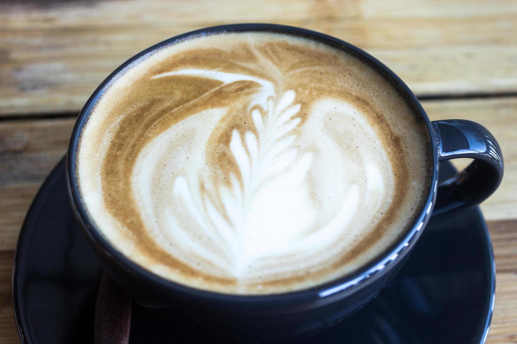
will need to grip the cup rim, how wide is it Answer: roughly 95 mm
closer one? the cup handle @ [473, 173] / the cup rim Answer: the cup rim
